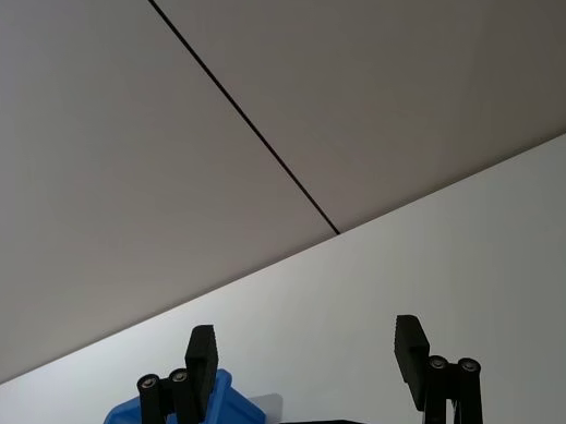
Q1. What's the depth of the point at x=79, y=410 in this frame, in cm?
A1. 67.1 cm, roughly.

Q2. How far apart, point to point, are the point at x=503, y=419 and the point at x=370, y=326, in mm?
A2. My estimate is 157 mm.

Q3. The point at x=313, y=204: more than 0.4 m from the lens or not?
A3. Yes

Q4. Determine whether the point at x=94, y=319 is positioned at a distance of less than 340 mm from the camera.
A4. No

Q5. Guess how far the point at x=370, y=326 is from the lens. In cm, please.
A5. It's roughly 43.4 cm from the lens.

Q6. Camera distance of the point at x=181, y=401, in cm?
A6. I'd estimate 13.5 cm.

